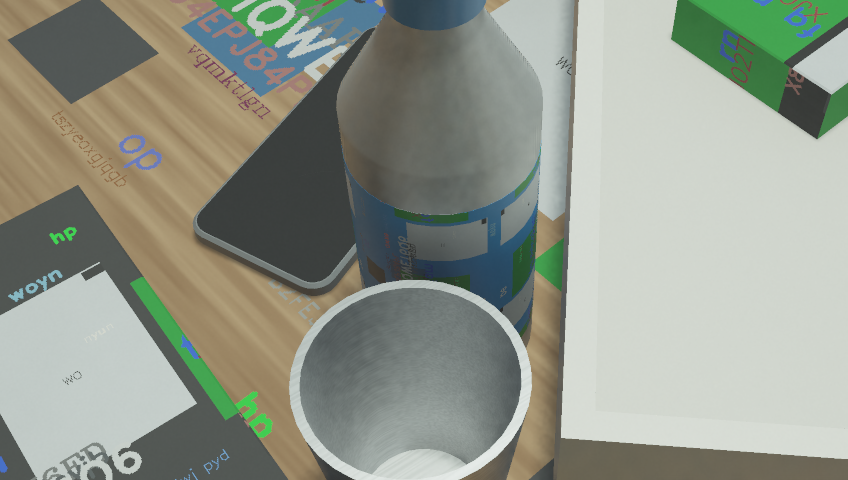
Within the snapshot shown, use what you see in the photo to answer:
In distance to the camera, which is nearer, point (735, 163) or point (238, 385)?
point (238, 385)

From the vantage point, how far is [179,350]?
0.382m

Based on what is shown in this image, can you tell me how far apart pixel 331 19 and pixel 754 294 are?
24.6 cm

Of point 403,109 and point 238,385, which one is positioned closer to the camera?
point 403,109

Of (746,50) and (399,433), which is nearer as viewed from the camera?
(399,433)

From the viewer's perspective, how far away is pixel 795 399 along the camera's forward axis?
1.430ft

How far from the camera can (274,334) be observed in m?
0.467

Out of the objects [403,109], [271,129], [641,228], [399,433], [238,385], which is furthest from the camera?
[271,129]

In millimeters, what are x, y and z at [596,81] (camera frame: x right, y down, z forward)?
(64, -59, 440)

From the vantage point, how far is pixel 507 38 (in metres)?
0.355

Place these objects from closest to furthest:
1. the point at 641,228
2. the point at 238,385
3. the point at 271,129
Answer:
the point at 238,385
the point at 641,228
the point at 271,129

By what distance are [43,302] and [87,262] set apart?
2.0 cm

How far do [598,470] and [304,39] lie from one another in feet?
0.948

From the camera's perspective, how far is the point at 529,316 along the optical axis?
0.444 meters

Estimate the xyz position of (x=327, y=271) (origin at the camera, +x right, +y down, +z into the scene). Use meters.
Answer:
(-0.039, 0.013, 0.475)

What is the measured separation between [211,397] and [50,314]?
6.6 centimetres

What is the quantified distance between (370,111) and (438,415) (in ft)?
0.393

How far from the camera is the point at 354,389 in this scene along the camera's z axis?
0.390 metres

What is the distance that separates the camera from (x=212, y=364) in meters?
0.460

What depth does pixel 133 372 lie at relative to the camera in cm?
37.7

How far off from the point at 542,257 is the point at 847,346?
0.401ft

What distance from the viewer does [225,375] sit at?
45.7 centimetres

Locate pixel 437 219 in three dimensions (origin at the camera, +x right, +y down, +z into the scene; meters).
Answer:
(0.004, -0.006, 0.364)
